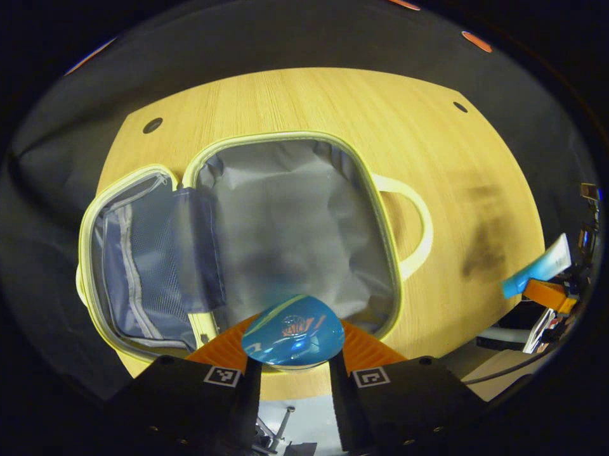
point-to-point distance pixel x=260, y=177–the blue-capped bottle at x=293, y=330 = 25.5 cm
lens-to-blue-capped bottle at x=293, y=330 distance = 9.0 cm
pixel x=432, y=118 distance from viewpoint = 36.3 cm
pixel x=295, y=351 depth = 8.3 cm
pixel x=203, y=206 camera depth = 23.3 cm
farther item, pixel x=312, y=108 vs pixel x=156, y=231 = pixel x=312, y=108
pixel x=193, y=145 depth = 30.5 cm
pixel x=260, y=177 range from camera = 29.1 cm
